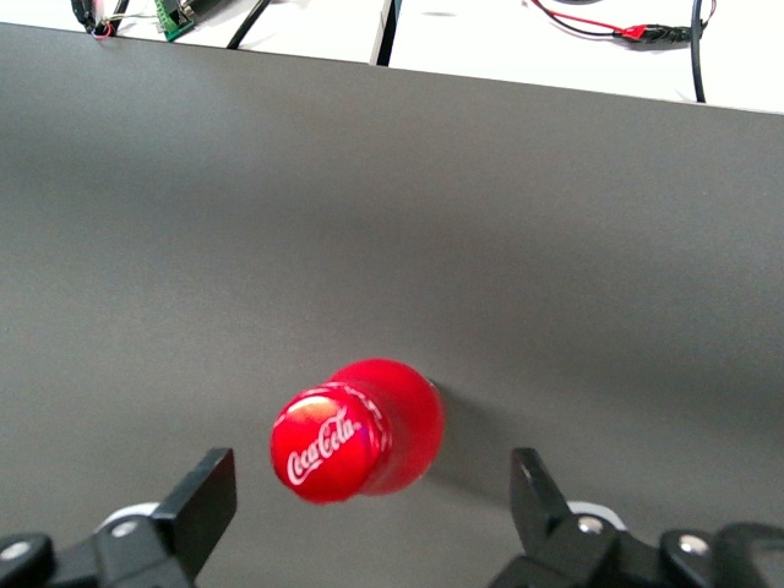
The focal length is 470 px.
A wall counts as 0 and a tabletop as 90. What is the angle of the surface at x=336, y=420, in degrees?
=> 72 deg
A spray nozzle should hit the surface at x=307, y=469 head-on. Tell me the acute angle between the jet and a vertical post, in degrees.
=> 13 deg
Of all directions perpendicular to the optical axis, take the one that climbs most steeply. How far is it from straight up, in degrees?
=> 76 deg
